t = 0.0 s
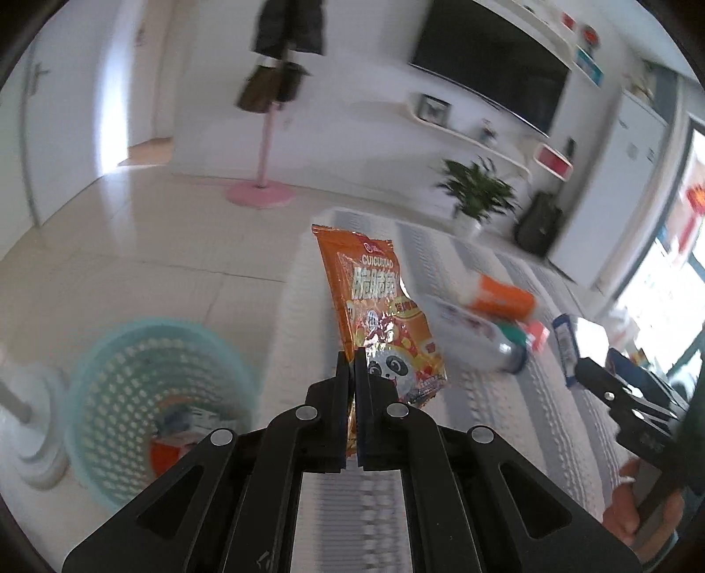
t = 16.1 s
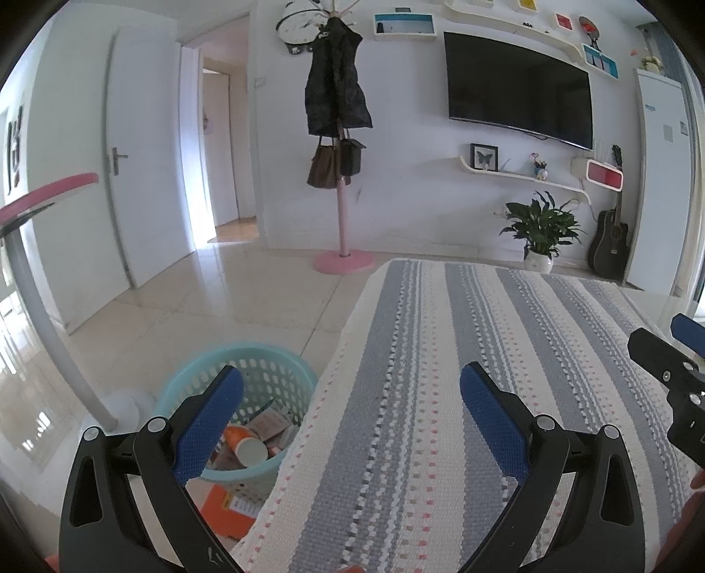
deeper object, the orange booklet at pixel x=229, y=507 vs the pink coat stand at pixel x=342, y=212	the pink coat stand
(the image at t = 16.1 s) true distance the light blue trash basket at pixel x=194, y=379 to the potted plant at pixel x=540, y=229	64.6in
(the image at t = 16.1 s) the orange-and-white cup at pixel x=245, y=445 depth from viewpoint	14.0in
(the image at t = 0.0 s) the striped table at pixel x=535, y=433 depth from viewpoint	9.0in
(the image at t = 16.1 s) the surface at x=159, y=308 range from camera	49.1in
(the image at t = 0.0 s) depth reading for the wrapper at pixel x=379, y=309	5.3in
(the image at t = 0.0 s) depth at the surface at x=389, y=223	19.9in
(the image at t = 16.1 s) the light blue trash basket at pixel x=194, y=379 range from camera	16.2in
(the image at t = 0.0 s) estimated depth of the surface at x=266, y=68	34.4in
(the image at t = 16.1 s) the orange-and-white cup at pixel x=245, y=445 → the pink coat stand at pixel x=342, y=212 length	53.6in
